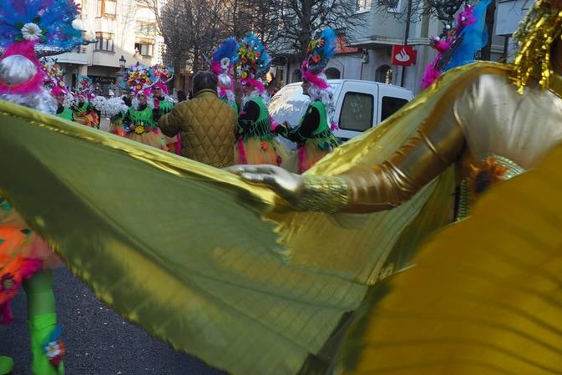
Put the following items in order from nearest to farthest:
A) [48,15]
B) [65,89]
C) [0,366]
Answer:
[0,366], [48,15], [65,89]

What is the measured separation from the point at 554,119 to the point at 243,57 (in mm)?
8328

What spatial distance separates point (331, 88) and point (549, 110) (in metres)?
10.4

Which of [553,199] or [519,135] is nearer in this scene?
[553,199]

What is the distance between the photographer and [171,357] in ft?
17.7

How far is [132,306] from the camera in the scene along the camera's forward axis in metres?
1.97

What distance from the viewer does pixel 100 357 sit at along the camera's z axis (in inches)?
211

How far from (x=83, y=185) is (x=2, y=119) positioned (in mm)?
226

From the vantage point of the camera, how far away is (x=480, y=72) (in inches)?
83.6

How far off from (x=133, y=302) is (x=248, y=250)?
298mm

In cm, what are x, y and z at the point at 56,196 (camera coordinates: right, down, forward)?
(-52, 2, 194)

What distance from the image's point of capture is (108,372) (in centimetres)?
502

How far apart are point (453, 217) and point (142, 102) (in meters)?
12.0

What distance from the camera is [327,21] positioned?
28.0 meters

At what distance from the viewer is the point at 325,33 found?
10.2 m

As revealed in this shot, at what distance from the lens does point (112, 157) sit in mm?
1851

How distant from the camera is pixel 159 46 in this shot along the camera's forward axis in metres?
77.0

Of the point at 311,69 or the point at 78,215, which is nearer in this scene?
the point at 78,215

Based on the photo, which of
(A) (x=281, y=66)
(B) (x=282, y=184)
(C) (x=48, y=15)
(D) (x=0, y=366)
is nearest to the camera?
(B) (x=282, y=184)

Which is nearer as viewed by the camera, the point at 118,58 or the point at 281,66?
the point at 281,66

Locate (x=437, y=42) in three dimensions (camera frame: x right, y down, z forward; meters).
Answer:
(1.29, -1.19, 6.83)

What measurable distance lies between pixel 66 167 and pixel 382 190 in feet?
2.50

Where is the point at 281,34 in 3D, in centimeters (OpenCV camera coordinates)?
(3, -507, 2771)
